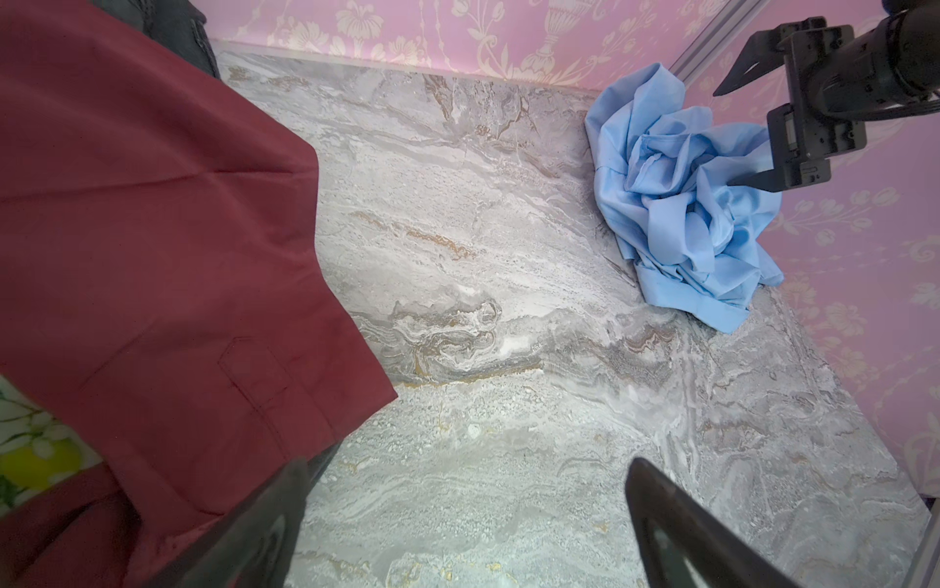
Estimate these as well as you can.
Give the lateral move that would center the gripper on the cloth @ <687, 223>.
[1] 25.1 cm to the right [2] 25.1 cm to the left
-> 1
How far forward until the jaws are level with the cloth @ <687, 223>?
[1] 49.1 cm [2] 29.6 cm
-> 2
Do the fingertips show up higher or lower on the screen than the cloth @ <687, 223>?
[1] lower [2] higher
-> 1
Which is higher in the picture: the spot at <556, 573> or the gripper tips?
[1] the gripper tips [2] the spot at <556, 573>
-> 1
